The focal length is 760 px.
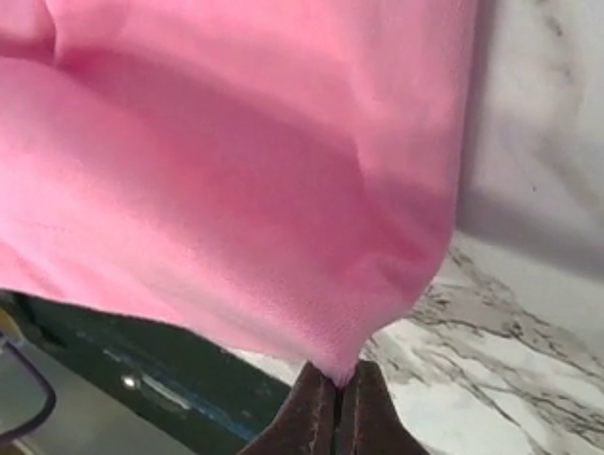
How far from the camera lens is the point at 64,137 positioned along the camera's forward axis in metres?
0.168

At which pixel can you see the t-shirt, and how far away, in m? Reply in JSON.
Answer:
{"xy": [200, 143], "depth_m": 0.170}

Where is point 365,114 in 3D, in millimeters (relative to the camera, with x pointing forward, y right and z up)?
(148, 13, 22)

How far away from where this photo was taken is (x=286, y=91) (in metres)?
0.162

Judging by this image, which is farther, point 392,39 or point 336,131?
point 336,131

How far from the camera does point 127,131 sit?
0.556 feet

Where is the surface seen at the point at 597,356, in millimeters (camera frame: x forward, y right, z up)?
(158, 65, -28)

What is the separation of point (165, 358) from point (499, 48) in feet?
0.858

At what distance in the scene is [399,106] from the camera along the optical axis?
0.142 m

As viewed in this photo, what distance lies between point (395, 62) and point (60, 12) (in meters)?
0.092

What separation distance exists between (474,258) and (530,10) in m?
0.062

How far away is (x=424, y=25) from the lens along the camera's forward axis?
0.130 m

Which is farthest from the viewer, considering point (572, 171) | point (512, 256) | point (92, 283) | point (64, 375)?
point (64, 375)

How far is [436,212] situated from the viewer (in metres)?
0.153

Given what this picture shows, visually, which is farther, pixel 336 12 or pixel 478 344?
pixel 478 344

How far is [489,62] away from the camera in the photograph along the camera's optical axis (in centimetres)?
13.2

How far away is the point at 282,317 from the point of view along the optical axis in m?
0.139

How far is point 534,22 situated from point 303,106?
0.179 feet
